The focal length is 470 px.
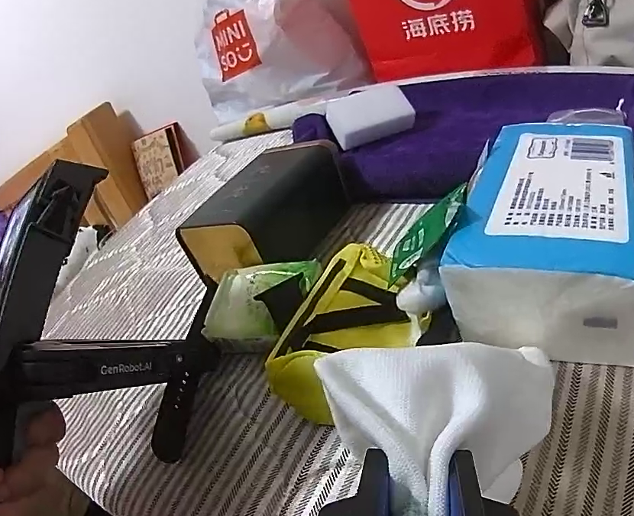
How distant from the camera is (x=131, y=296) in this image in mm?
439

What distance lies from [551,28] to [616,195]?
1.355ft

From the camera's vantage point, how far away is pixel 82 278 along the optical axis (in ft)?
1.804

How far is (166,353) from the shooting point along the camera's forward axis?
23.0 centimetres

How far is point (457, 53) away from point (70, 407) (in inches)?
22.71

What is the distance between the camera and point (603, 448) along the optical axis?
15.4cm

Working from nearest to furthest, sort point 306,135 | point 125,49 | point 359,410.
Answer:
point 359,410 → point 306,135 → point 125,49

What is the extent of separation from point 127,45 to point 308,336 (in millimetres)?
1001

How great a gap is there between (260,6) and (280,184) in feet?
1.281

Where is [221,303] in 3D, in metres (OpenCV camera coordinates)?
(-0.063, 0.028, 0.304)

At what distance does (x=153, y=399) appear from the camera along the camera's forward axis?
29.7 centimetres

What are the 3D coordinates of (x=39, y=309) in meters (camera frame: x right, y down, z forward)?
(-0.128, 0.016, 0.187)

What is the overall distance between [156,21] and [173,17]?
0.051 m

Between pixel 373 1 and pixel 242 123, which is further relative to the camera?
pixel 242 123

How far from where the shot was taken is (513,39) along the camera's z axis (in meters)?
0.505

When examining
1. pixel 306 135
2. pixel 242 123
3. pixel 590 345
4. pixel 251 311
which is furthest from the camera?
pixel 242 123

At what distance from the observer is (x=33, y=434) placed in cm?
19.2

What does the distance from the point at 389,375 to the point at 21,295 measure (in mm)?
165

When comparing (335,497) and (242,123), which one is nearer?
(335,497)

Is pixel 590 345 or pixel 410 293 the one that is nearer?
pixel 590 345

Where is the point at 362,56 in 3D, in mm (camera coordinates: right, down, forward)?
(55, -309, 672)

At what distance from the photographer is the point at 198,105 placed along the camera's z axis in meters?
0.977

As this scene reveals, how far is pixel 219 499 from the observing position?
212mm
